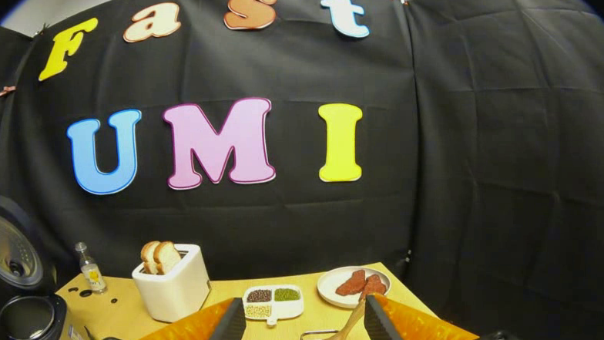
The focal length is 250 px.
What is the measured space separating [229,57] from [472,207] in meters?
1.085

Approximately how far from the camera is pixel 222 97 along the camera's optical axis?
2.511 ft

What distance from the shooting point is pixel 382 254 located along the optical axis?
0.983 meters

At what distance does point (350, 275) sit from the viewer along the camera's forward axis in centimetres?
66.7

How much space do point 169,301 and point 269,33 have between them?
1.033 m

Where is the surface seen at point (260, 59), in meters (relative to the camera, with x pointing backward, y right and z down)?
(-0.808, -0.151, -0.458)

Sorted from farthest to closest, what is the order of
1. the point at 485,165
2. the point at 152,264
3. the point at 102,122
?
the point at 485,165 → the point at 102,122 → the point at 152,264

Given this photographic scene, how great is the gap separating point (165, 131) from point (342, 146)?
63.4cm

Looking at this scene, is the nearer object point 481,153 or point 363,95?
point 481,153

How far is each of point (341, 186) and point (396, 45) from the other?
89.2 cm

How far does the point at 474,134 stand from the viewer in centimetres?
78.0

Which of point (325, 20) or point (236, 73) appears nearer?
point (236, 73)

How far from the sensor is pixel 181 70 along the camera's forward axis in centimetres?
71.8

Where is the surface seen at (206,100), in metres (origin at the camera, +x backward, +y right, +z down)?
(-0.748, -0.313, -0.266)

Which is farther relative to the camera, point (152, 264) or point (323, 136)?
point (323, 136)

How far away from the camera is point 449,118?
0.892 m

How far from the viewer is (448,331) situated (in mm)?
73

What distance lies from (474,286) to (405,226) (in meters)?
0.449

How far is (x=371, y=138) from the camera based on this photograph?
3.158 feet

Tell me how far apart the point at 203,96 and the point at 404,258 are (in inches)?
44.97

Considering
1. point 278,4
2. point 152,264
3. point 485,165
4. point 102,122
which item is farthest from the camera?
point 278,4

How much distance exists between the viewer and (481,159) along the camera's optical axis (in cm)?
74.9

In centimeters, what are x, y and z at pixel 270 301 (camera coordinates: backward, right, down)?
(-55.2, -8.5, 38.6)
